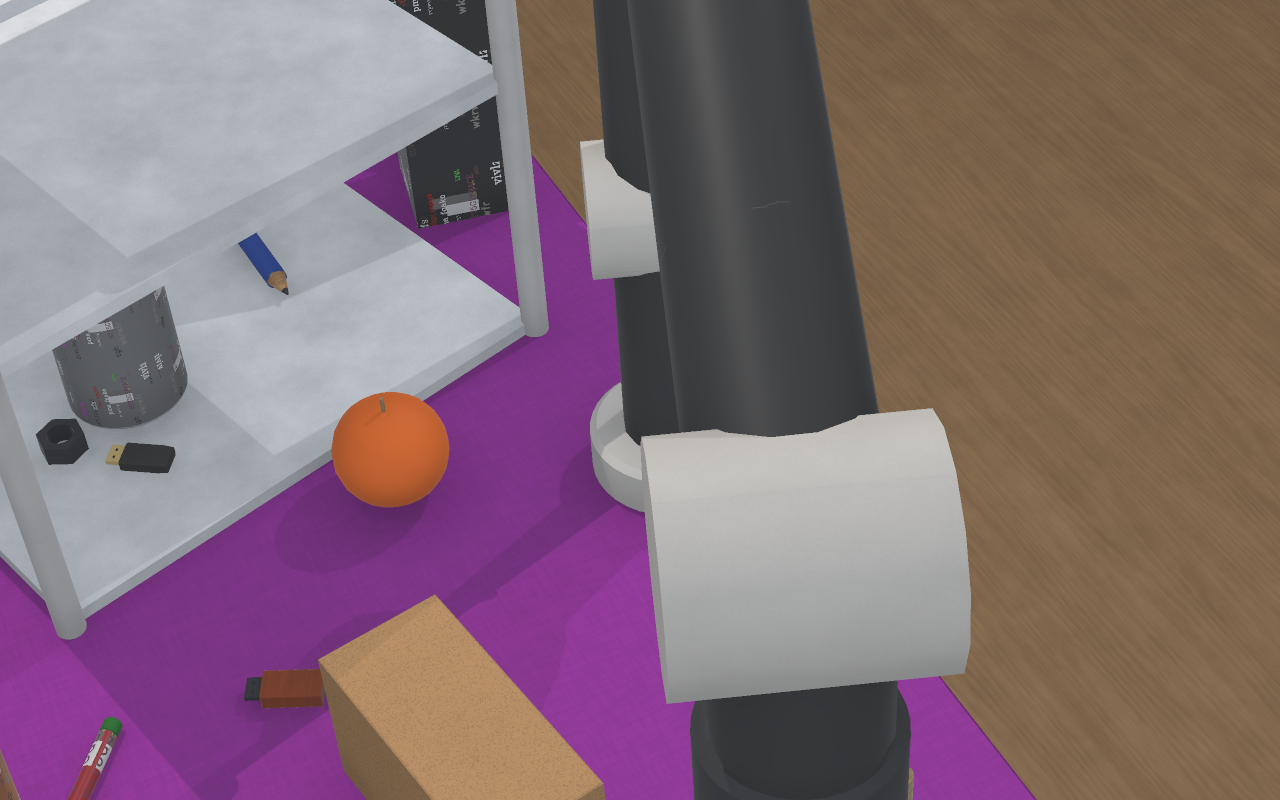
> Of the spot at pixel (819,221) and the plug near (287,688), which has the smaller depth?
the spot at pixel (819,221)
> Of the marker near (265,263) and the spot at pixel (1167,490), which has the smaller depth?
the marker near (265,263)
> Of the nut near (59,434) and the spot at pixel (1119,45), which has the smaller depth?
the nut near (59,434)
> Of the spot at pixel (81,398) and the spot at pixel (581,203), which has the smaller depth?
the spot at pixel (81,398)
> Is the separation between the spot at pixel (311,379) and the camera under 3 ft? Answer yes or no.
no
